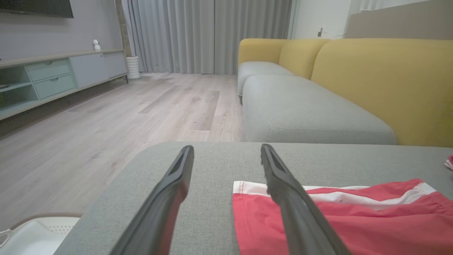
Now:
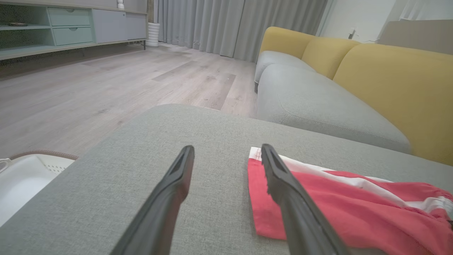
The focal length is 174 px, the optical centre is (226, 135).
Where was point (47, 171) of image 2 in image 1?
[49, 232]
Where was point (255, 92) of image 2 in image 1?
[241, 105]
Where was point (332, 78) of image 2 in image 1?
[309, 78]
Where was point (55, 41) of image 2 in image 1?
[38, 95]
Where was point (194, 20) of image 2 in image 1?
[171, 46]
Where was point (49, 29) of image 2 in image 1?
[30, 85]
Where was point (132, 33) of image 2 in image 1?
[113, 71]
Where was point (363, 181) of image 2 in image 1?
[341, 194]
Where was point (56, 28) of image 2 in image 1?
[37, 83]
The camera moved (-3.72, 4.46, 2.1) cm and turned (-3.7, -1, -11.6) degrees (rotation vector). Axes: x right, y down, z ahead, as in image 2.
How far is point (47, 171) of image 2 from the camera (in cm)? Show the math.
Same point in image 1: (49, 232)
Lens distortion: too large to triangulate
Depth ≈ 49.9 cm
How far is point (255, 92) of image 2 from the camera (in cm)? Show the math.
Same point in image 1: (241, 105)
Lens distortion: small
Corrected for the turn = (241, 105) rotated by (3.7, 1, 11.6) degrees = (251, 97)
Parallax in y = 97 - 92 = 5 px, too small to triangulate
Depth ≈ 186.4 cm
